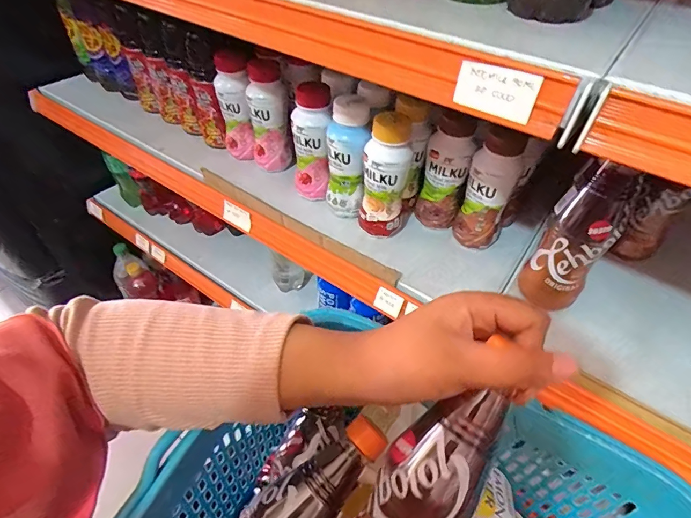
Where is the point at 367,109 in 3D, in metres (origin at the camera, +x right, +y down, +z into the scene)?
(0.024, -0.163, 0.438)

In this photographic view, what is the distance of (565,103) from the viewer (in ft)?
0.772

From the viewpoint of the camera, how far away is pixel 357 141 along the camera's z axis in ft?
1.450

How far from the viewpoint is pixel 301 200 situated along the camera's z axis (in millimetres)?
539

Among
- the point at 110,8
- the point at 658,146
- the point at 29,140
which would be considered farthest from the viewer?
the point at 29,140

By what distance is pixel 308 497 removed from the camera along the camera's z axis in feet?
0.937

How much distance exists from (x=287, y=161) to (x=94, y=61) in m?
0.456

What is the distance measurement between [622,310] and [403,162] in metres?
0.279

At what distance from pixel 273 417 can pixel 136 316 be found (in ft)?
0.392

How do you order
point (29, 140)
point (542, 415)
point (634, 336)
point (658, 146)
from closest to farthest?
1. point (658, 146)
2. point (542, 415)
3. point (634, 336)
4. point (29, 140)

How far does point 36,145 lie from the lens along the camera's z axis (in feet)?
2.674

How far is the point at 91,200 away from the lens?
0.948 metres

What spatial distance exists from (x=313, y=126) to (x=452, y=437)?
0.355 m

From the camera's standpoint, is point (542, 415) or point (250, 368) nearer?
point (250, 368)

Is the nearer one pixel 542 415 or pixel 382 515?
pixel 382 515

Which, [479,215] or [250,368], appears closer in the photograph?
[250,368]

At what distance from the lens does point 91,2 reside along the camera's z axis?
0.552m

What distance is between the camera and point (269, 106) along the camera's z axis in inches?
20.12

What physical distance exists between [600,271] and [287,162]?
1.382ft

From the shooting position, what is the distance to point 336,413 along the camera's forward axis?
1.175 ft

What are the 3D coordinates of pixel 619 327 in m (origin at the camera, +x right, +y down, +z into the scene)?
(0.279, 0.070, 0.409)

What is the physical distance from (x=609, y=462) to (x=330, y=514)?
225mm

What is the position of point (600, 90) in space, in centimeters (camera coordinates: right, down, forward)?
(14.0, -9.3, 22.1)
